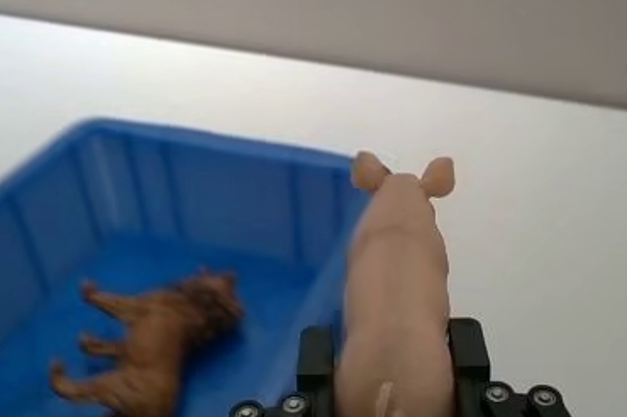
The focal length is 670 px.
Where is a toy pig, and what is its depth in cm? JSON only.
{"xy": [395, 370], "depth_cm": 14.9}
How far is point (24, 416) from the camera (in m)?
0.288
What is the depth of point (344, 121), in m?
0.507
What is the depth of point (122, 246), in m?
0.379
